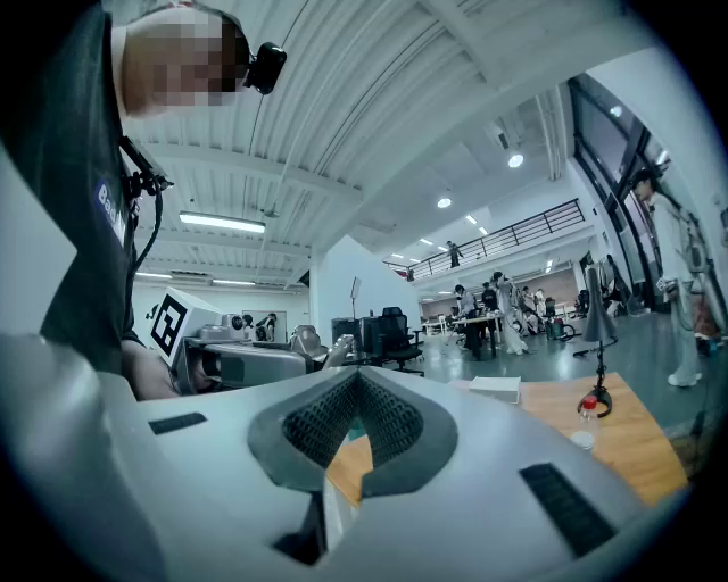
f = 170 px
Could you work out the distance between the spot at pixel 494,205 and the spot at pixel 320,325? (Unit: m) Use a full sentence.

The distance of the spot at pixel 494,205 from the spot at pixel 320,325 is about 6.10 metres.

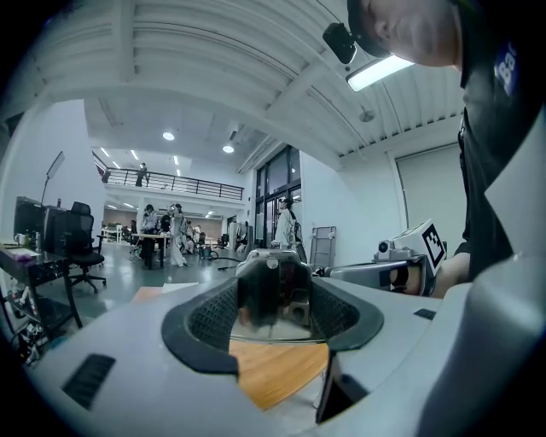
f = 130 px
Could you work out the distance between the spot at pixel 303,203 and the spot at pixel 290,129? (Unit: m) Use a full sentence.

The distance of the spot at pixel 303,203 from the spot at pixel 290,129 is about 2.06 metres.

